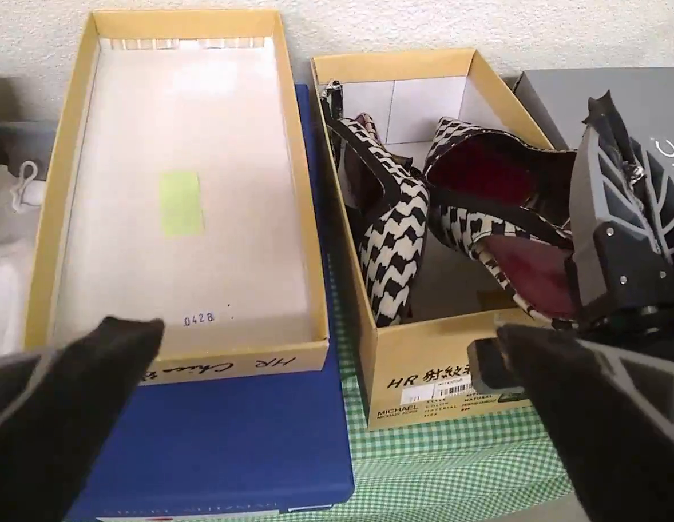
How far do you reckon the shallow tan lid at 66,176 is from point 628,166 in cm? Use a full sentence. Between the shallow tan lid at 66,176 and point 628,166, the distance is 31.1 cm.
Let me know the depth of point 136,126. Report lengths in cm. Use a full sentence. Relative to the camera, point 136,126 sits at a depth of 38.4 cm.
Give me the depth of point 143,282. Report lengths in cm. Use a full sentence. The camera is separated from point 143,282 by 32.2 cm.
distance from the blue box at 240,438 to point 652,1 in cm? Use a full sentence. distance from the blue box at 240,438 to point 652,1 is roughly 48.8 cm
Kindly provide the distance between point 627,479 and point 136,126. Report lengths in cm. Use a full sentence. A straight line from point 627,479 to point 136,126 would be 37.8 cm long.
